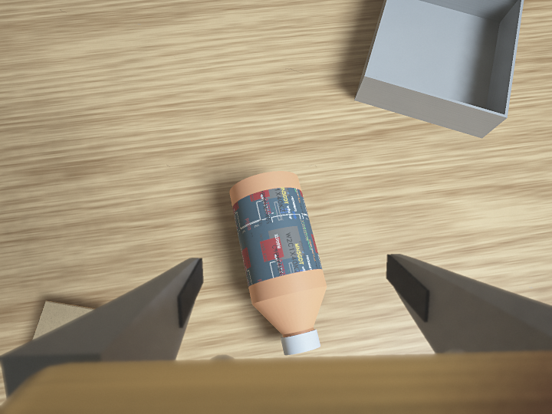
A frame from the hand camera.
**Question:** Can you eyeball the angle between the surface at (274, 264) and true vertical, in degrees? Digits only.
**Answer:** 75

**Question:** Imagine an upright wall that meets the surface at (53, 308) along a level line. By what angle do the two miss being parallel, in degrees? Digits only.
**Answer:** 90

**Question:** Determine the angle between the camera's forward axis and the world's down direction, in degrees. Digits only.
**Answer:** 17

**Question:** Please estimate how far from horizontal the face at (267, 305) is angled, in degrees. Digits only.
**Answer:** 55

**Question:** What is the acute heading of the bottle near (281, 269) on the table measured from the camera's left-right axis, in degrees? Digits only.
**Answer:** 77

